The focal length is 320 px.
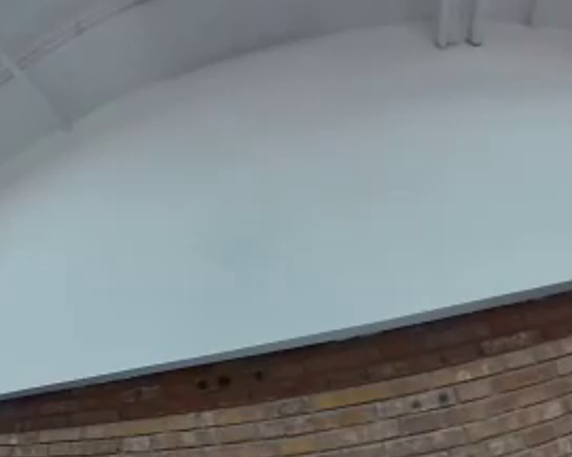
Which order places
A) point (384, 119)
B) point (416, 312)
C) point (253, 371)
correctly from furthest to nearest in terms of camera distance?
point (384, 119)
point (253, 371)
point (416, 312)

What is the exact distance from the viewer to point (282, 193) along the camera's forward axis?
3.874ft

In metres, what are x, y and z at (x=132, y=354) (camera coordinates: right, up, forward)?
(-0.480, -0.377, 0.870)

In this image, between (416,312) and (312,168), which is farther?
(312,168)

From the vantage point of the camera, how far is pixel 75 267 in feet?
3.717

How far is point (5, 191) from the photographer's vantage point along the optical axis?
164.6cm

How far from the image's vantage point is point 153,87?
6.202 ft

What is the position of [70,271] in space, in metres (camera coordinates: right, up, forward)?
(-0.863, -0.129, 1.123)

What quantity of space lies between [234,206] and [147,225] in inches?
13.74

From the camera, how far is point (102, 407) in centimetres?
90.0

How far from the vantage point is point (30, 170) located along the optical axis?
5.559 feet

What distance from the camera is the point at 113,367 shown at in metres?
0.849

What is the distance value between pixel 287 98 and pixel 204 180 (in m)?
0.585

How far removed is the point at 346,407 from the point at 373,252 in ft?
1.537

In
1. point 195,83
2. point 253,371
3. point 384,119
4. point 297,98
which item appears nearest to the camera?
point 253,371

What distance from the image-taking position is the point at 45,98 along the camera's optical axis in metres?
1.752

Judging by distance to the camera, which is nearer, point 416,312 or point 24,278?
point 416,312

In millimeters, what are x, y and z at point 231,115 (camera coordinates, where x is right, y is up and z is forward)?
(-235, 533, 1533)

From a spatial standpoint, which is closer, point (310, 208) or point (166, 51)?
point (310, 208)

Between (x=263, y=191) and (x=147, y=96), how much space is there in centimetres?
116.8

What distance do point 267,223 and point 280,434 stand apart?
0.684 meters

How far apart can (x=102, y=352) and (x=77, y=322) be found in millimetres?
189

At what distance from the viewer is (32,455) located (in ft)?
2.587
